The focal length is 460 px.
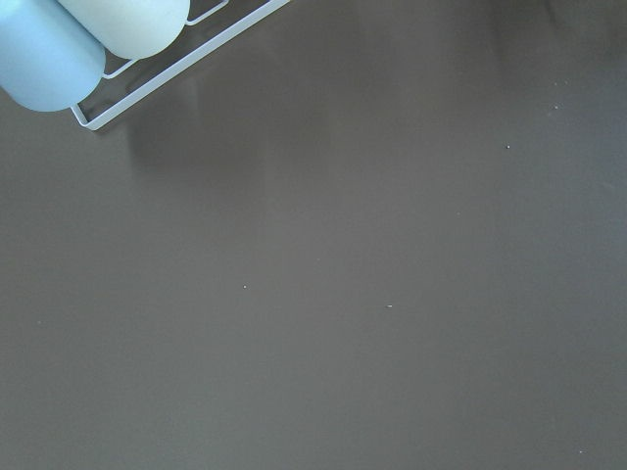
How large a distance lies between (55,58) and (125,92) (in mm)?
117

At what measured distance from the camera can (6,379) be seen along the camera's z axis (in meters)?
0.415

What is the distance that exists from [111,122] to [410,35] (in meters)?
0.274

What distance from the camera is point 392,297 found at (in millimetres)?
376

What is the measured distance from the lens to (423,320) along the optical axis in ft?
1.222

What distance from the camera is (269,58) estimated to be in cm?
39.6

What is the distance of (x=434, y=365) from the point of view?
370 mm

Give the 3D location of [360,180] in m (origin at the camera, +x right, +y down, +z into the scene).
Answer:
(0.039, -0.048, 0.383)

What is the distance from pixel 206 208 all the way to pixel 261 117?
92 mm

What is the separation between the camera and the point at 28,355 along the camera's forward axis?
1.354ft

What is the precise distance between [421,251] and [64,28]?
0.982 feet

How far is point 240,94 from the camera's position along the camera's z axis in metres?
0.398

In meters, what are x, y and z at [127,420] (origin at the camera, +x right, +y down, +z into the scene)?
(-0.163, 0.161, 0.399)

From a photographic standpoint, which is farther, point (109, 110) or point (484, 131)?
point (109, 110)

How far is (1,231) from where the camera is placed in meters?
0.420

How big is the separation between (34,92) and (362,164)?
9.61 inches

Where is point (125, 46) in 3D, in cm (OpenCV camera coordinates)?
(-12.7, -12.9, 30.8)

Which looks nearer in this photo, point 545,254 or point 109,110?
point 545,254

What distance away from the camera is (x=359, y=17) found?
388 mm

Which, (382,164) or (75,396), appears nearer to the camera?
(382,164)

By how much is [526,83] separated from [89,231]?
1.297ft
